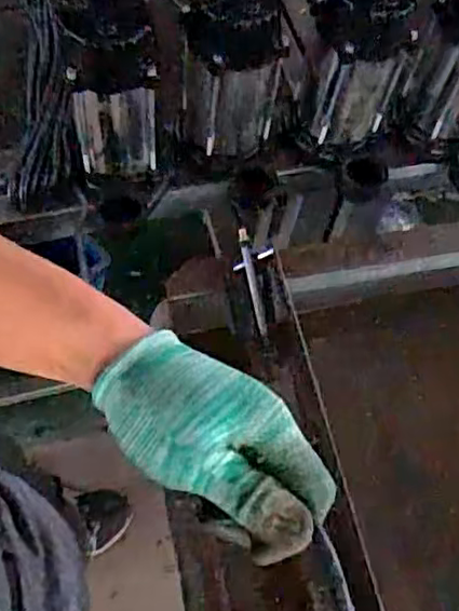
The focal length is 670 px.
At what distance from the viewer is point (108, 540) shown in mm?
1306

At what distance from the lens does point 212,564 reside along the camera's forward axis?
24.20 inches

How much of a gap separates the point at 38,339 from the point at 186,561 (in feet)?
1.095

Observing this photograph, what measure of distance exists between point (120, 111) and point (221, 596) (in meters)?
0.457

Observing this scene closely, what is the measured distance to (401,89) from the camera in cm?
72.3

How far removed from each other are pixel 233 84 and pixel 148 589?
1.015 m

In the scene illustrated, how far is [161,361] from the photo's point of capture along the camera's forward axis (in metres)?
0.358

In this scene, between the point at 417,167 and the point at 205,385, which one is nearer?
the point at 205,385

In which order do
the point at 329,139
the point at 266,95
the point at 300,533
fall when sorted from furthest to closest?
the point at 329,139 > the point at 266,95 > the point at 300,533

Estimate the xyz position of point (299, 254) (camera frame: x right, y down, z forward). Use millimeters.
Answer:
(81, -62, 767)

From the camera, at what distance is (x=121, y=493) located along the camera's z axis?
132.8 cm

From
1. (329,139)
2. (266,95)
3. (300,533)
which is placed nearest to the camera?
(300,533)

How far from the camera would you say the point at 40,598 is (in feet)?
1.437

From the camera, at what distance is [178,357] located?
0.362m

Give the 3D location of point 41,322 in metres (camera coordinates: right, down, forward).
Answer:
(-0.100, 0.007, 0.362)

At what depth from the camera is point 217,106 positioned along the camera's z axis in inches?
28.05

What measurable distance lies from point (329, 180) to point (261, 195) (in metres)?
0.088

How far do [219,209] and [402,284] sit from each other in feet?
0.778

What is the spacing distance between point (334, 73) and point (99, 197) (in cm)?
29.1

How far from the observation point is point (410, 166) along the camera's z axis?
2.706 feet

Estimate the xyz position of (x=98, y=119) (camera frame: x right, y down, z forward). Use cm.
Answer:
(-13.5, -19.4, 67.6)

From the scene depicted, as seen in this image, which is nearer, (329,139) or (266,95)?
(266,95)

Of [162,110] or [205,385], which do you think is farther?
[162,110]
